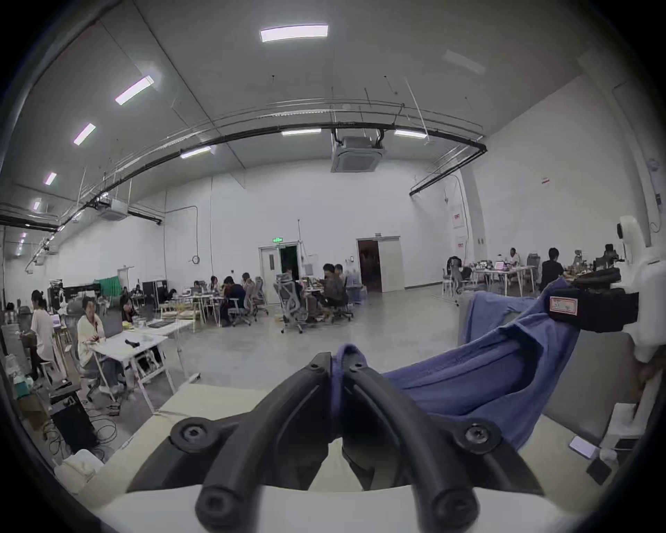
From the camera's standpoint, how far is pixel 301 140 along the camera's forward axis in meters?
5.50

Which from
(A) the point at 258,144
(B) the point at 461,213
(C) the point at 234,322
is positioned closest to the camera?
(C) the point at 234,322

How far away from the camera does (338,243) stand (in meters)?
6.99

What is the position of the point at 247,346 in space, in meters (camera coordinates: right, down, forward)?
(-1.480, 1.369, 3.047)

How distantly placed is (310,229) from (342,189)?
1.97 meters

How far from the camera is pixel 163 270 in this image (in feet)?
20.58

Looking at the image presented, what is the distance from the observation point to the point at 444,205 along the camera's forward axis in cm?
736.4

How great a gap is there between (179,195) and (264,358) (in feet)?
26.00

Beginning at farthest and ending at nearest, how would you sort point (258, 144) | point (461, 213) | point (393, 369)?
point (461, 213) > point (258, 144) > point (393, 369)

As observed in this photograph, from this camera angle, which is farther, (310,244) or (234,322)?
(310,244)

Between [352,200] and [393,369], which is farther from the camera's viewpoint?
[352,200]

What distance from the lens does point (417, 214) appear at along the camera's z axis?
7258 millimetres

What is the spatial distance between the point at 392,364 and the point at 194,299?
4895 mm

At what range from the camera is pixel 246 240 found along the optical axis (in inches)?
262.44

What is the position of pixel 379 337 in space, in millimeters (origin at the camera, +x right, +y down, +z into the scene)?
(768, 1181, 3111)

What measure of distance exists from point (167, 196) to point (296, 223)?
6.09 m

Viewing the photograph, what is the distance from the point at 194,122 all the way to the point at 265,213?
4019mm

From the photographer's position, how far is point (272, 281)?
679.1cm

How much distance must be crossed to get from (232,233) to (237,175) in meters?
2.13

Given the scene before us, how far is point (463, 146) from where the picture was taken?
5.24 meters

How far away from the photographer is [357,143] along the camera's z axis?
126.79 inches

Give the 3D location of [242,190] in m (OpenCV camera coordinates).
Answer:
(-3.447, -2.897, 6.629)

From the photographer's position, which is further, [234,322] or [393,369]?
[234,322]
